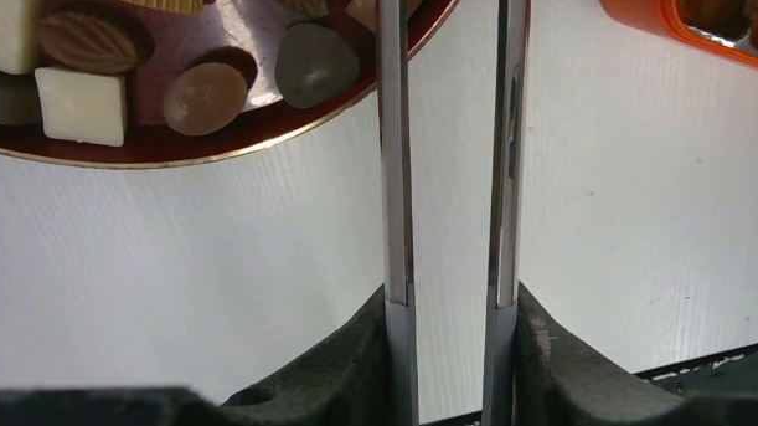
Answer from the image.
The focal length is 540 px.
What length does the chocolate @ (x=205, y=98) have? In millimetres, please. 36 mm
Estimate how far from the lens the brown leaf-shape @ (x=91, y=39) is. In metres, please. 0.19 m
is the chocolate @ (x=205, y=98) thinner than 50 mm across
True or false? true
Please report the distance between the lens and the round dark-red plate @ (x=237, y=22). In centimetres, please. 21 cm
